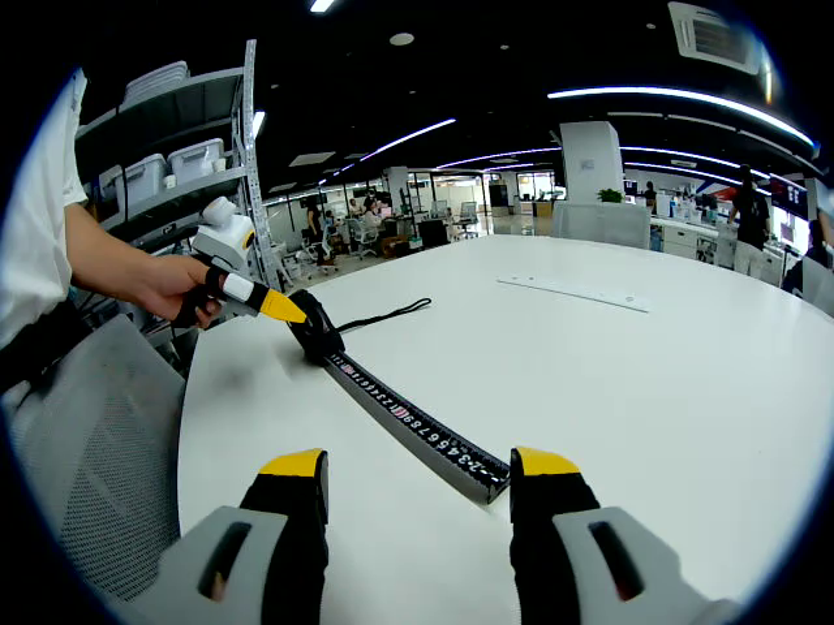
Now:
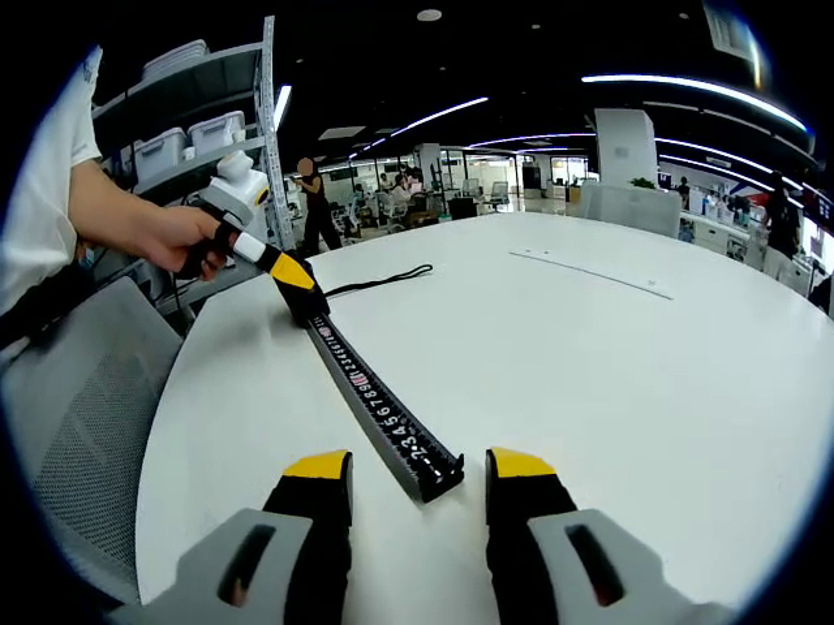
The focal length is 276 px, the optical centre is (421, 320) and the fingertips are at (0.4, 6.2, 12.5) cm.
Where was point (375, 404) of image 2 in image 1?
[424, 432]
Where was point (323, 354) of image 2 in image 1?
[351, 390]
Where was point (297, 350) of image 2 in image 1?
[319, 387]
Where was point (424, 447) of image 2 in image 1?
[478, 461]
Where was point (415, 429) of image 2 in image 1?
[466, 448]
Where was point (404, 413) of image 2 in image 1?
[453, 436]
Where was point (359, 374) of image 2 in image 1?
[398, 407]
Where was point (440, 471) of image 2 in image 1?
[498, 477]
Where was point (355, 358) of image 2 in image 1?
[388, 393]
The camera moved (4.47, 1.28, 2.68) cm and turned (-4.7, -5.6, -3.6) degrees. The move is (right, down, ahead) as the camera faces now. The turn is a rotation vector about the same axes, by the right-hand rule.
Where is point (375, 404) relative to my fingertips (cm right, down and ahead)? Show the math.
Same point in image 1: (424, 432)
Lens distortion: small
Without the rotation = (424, 432) rotated by (4.7, 5.6, 3.6) degrees = (444, 408)
Parallax in x = 444 - 375 = 69 px
Pixels from centre = 444 - 421 = 23 px
Depth = (focal length × move right - pixels from centre × move ahead) / parallax = (276 × 4.47 - 23 × 2.68) / 69 = (1233.72 - 61.64) / 69 = 1172.08 / 69 = 17.0 cm
Right of the camera ≈ -3.0 cm
Down from the camera ≈ 5.4 cm
Offset = (right, down, depth) - fingertips = (-3.0, 5.4, 17.0) - (0.4, 6.2, 12.5) = (-3.4, -0.8, 4.5) cm
Between the fingers? no
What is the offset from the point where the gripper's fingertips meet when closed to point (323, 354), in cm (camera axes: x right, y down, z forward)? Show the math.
Same point in image 1: (351, 390)
Lens distortion: small
Without the rotation = (351, 390) rotated by (4.7, 5.6, 3.6) degrees = (377, 362)
Parallax in x = 377 - 323 = 54 px
Pixels from centre = 377 - 421 = -44 px
Depth = (focal length × move right - pixels from centre × move ahead) / parallax = (276 × 4.47 - (-44) × 2.68) / 54 = (1233.72 - (-117.92)) / 54 = 1351.64 / 54 = 25.0 cm
Right of the camera ≈ -9.4 cm
Down from the camera ≈ 3.2 cm
Offset = (right, down, depth) - fingertips = (-9.4, 3.2, 25.0) - (0.4, 6.2, 12.5) = (-9.8, -3.0, 12.5) cm
Between the fingers? no
